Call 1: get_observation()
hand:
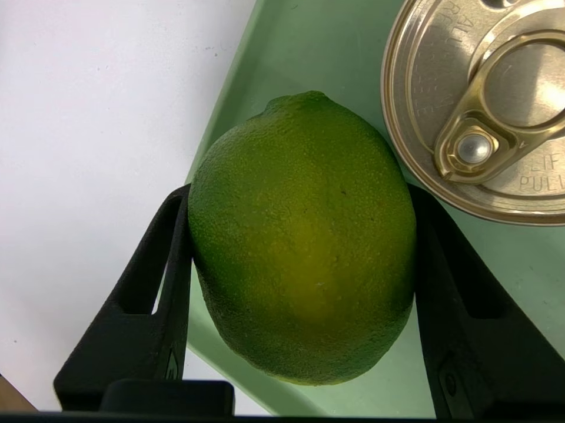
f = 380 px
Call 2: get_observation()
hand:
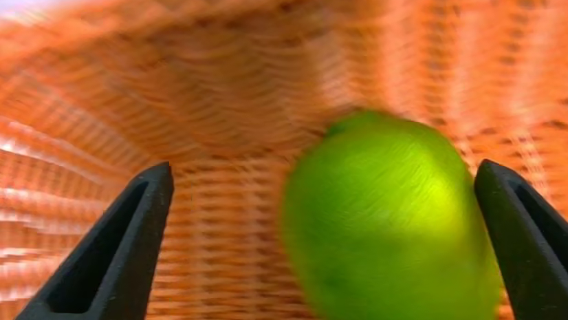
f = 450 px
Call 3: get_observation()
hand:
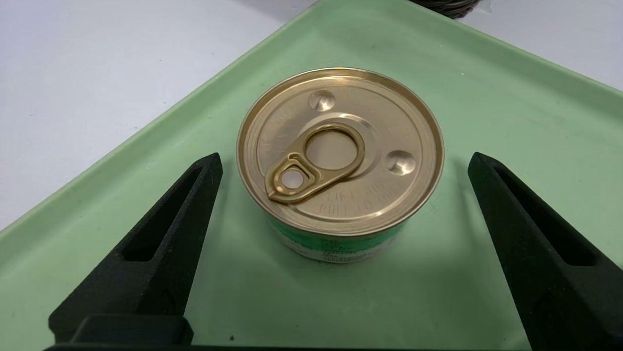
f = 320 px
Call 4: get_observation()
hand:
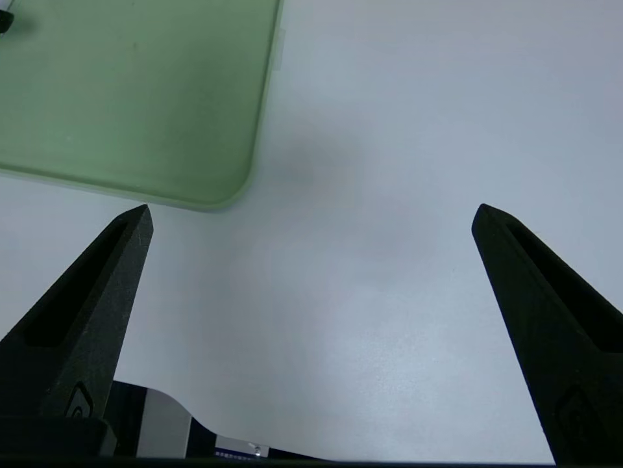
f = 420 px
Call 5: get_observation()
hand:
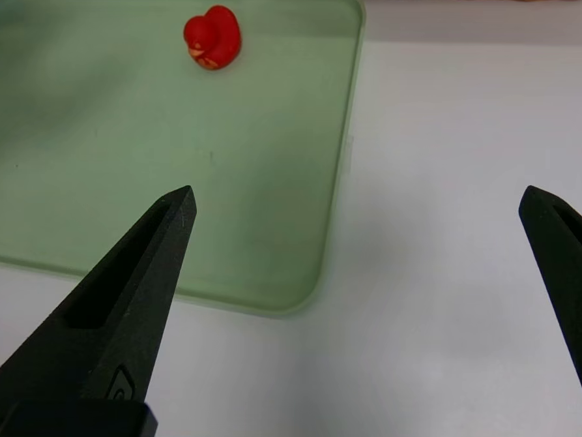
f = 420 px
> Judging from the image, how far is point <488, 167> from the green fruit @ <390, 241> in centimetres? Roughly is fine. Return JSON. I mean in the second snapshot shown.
{"result_cm": 3}
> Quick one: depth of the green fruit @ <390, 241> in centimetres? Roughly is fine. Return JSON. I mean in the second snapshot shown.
{"result_cm": 12}
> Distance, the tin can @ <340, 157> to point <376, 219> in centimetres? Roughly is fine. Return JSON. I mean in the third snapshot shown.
{"result_cm": 2}
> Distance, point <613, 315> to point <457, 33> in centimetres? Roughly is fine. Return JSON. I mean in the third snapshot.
{"result_cm": 15}
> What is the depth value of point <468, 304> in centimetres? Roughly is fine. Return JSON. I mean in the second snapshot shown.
{"result_cm": 12}
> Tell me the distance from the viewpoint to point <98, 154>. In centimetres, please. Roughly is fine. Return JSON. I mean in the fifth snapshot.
{"result_cm": 37}
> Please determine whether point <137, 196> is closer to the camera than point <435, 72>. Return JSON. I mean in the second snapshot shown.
{"result": true}
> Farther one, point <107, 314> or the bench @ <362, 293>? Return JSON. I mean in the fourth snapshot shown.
{"result": "bench @ <362, 293>"}
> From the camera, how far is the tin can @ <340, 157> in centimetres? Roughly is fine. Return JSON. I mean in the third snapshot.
{"result_cm": 10}
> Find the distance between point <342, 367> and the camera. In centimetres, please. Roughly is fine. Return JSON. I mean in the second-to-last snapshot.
{"result_cm": 31}
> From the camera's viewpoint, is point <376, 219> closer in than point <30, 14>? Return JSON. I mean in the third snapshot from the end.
{"result": true}
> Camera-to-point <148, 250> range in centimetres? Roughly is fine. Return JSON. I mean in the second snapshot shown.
{"result_cm": 11}
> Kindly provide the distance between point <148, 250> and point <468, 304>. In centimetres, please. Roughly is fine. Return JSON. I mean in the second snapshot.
{"result_cm": 9}
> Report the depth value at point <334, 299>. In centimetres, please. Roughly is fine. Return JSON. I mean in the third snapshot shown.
{"result_cm": 11}
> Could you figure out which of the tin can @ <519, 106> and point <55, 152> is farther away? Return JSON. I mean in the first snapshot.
{"result": "point <55, 152>"}
